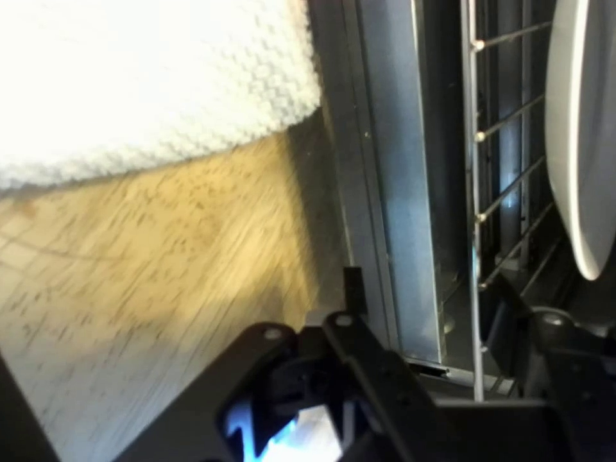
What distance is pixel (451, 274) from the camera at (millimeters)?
Pixel (451, 274) sits about 274 millimeters away.

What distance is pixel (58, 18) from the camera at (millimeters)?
Pixel (58, 18) sits about 110 millimeters away.

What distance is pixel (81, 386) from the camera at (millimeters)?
Pixel (81, 386) sits about 141 millimeters away.

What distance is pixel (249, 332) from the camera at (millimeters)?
Pixel (249, 332) sits about 119 millimeters away.

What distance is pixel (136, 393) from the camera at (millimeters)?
Pixel (136, 393) sits about 154 millimeters away.

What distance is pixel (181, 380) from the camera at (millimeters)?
Pixel (181, 380) sits about 167 millimeters away.

